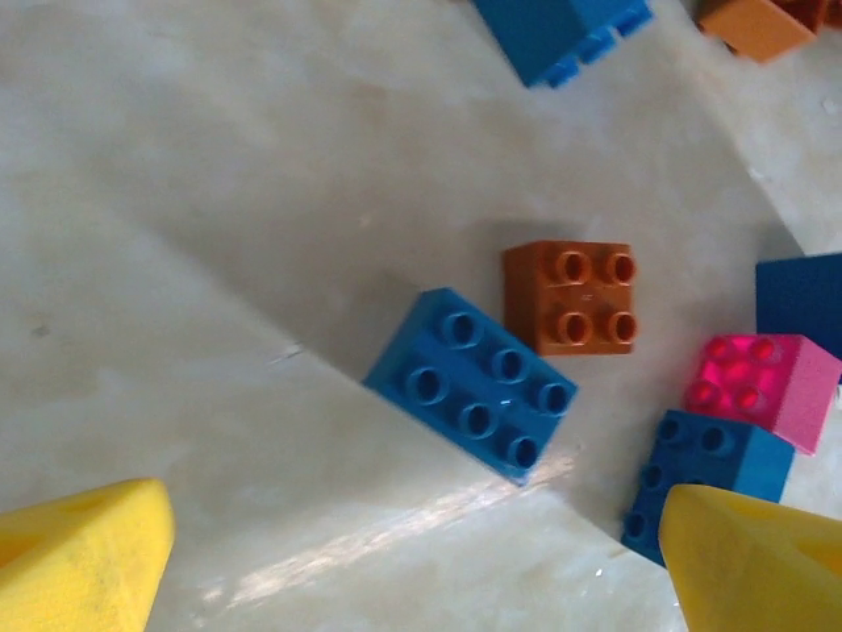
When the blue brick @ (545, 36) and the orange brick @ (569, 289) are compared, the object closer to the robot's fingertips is the orange brick.
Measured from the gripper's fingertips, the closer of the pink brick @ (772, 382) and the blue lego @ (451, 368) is the blue lego.
